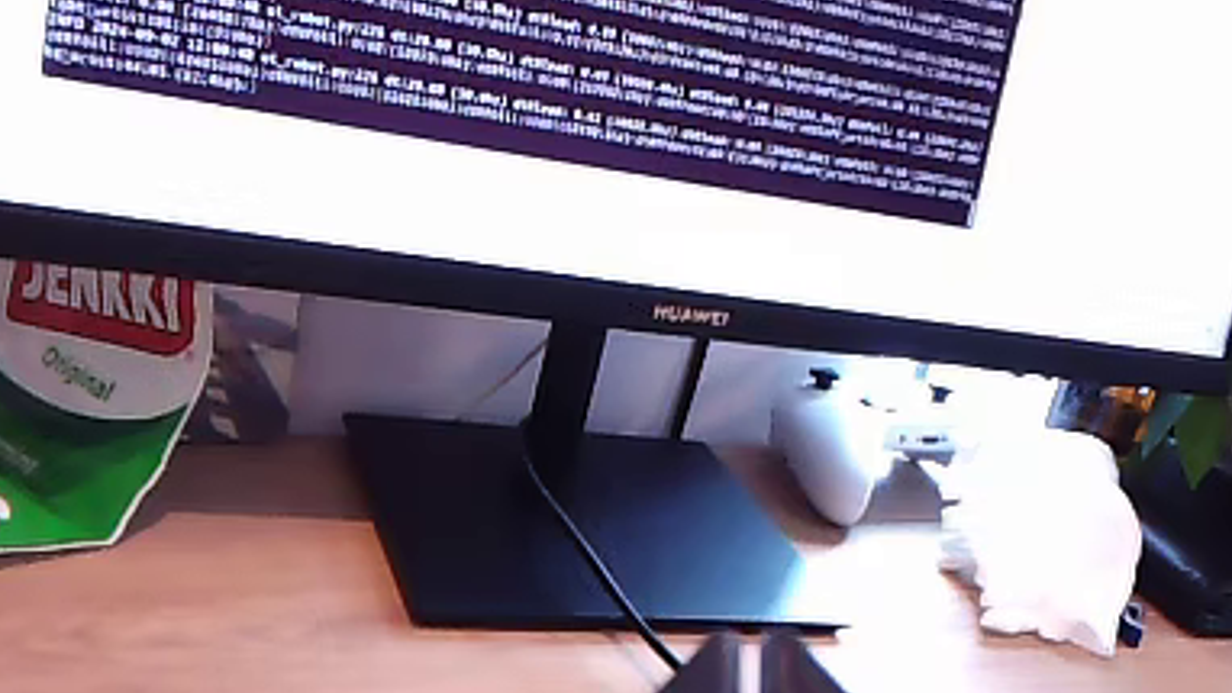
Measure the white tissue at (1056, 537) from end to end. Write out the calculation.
Physical size ≈ 9.0 cm
Edge pixels: (948, 514), (1140, 555)
Size in pixels = √((1140 - 948)² + (555 - 514)²) = 196 px
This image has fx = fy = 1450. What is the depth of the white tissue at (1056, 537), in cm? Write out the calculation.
Depth = focal length × physical size / size in pixels = 1450 × 9.0 / 196 = 66.6 cm
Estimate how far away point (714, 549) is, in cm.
63.7
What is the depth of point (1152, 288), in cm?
65.1
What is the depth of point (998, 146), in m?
0.598
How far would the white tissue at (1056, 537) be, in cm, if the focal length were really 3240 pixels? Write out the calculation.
Depth = focal length × physical size / size in pixels = 3240 × 9.0 / 196 = 148.8 cm
